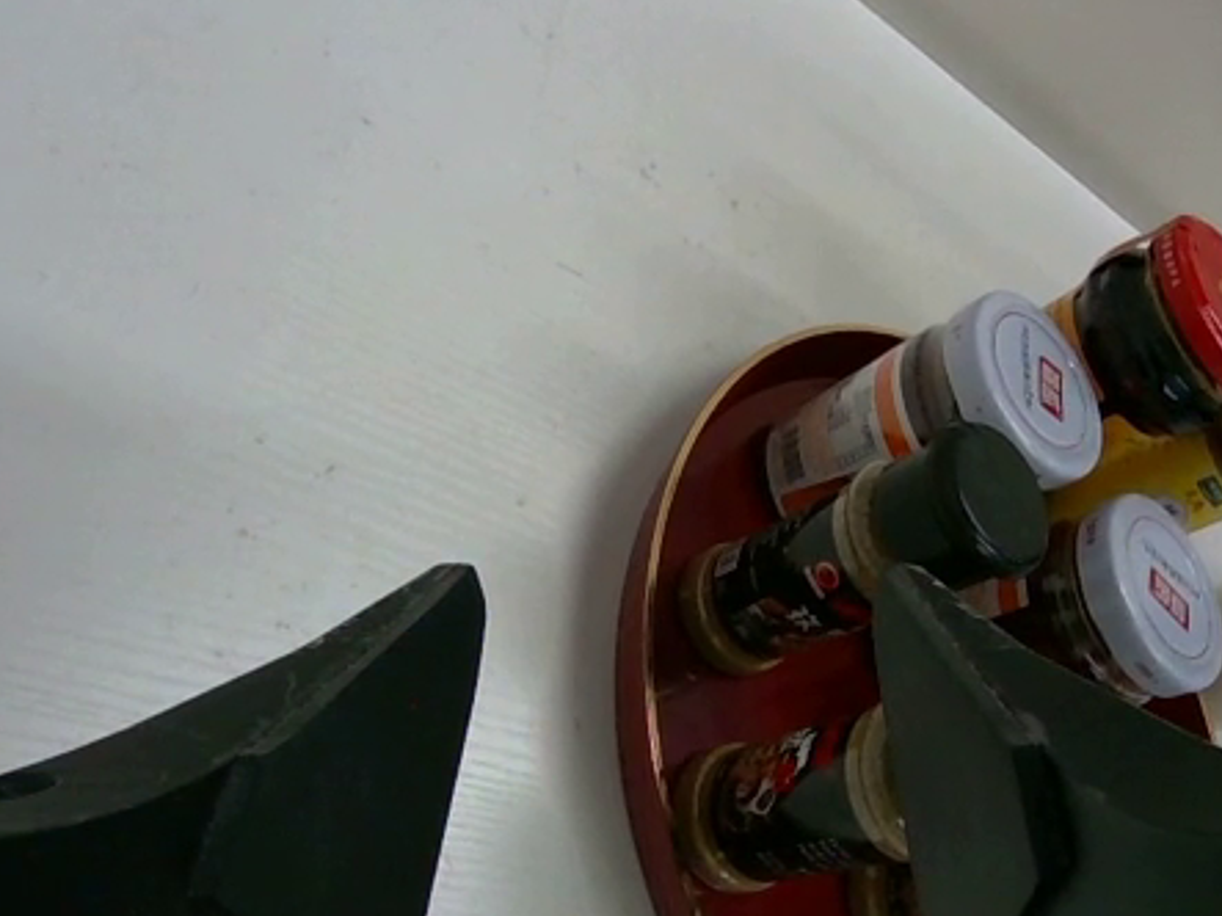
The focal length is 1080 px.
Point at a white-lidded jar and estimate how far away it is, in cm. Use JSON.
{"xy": [999, 371], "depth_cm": 30.3}
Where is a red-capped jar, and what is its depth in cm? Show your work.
Position in the image: (1173, 324)
Endpoints: (1136, 241), (1205, 427)
Span in the image = √((1205 − 1136)² + (427 − 241)²) = 198 px
Actual span ≈ 6.2 cm
Distance from the camera = focal length × actual span / span in the image = 1080 × 6.2 / 198 = 33.8 cm
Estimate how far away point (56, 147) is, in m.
0.254
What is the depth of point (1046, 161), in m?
0.647
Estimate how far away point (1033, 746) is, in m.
0.083
